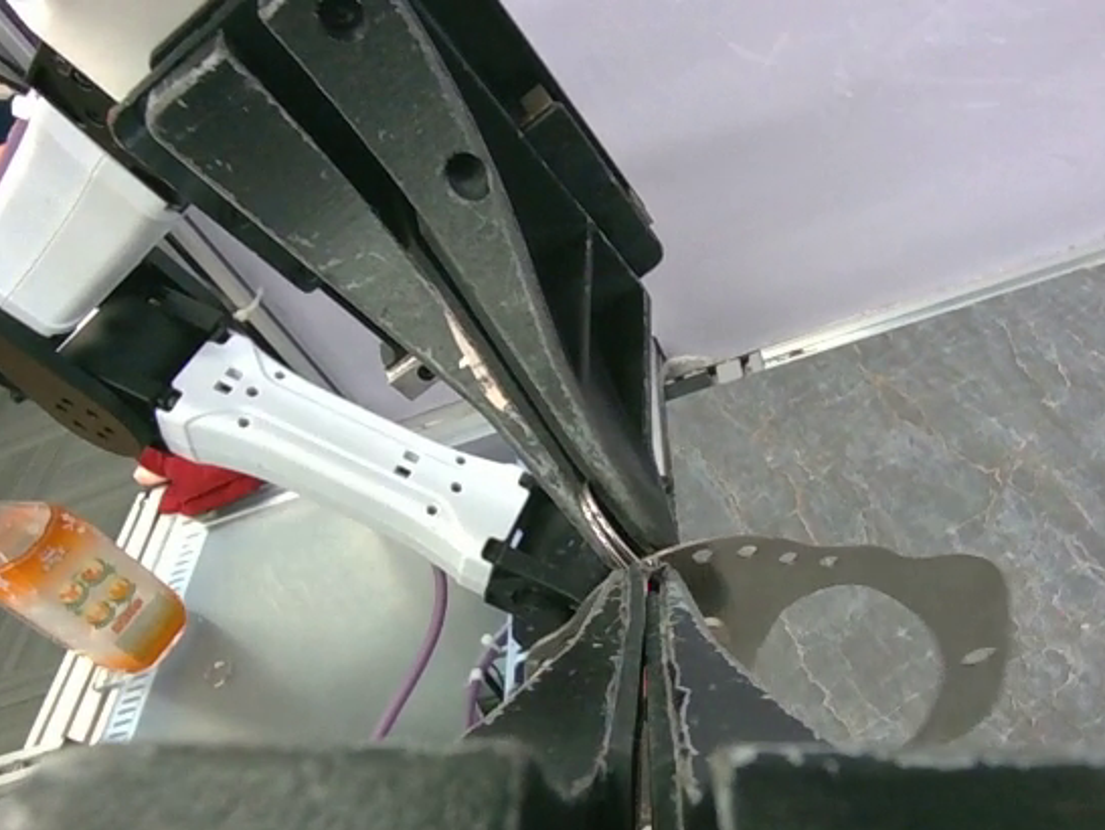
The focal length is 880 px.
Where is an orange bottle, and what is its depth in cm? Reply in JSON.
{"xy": [43, 561], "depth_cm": 64.4}
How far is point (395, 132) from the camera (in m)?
0.156
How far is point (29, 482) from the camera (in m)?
2.668
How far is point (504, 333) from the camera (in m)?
0.165
